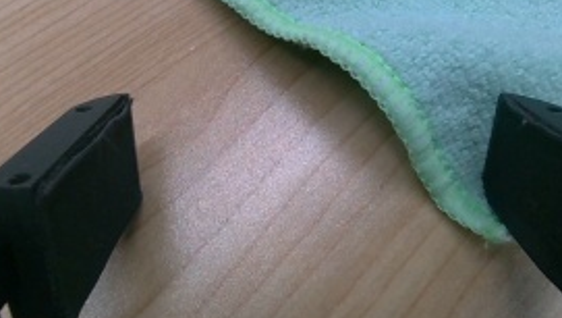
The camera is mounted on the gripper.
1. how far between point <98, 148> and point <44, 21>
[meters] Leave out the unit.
0.066
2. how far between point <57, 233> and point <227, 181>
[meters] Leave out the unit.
0.045
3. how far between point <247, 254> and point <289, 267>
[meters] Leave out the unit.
0.009
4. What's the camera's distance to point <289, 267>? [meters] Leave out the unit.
0.098
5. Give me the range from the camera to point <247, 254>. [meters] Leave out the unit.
0.099
